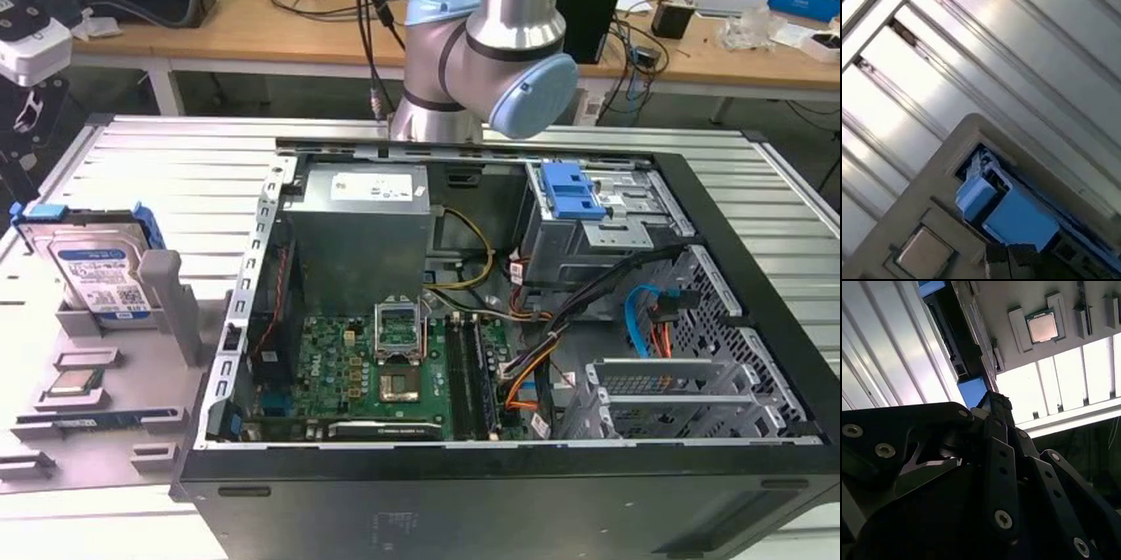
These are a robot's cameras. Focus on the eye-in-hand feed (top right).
In reality, the small grey chip located at <922, 251> is 1.3 inches wide.
Looking through the camera, the small grey chip located at <922, 251> is about 12.8 inches away.
